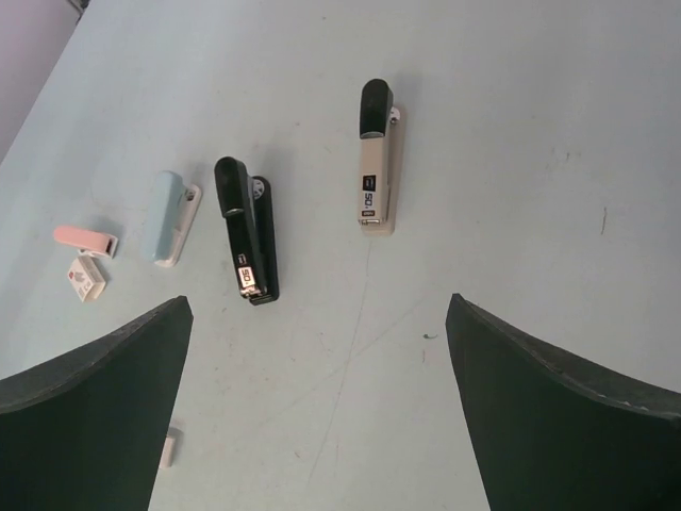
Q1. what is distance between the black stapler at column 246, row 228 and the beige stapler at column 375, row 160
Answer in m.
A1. Approximately 0.143m.

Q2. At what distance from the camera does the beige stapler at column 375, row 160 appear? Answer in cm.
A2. Looks like 44.1cm.

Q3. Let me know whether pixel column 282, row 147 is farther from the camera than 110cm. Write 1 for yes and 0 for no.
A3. 0

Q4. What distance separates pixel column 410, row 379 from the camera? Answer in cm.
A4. That's 40.6cm.

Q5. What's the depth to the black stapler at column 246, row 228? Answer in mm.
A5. 455mm.

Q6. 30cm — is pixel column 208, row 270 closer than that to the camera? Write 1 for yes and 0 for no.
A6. 0

